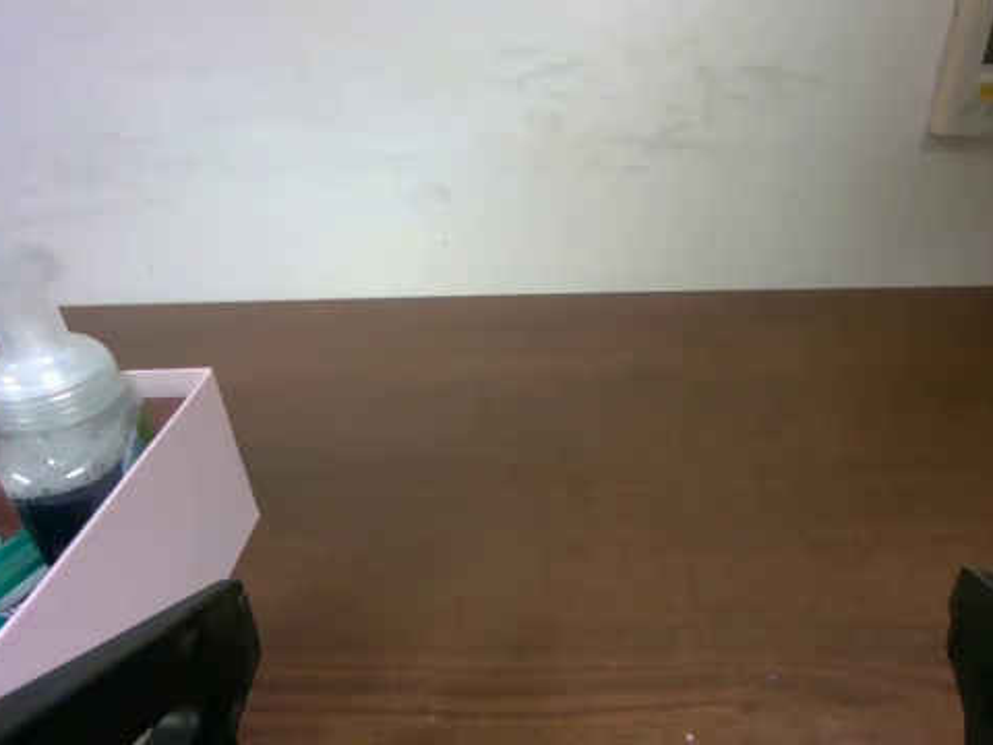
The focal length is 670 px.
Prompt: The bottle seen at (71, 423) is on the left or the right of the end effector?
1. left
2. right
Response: 1.

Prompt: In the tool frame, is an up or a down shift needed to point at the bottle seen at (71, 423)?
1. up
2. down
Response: 2.

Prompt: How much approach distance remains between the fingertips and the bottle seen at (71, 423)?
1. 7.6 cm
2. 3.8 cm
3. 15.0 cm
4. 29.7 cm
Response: 3.

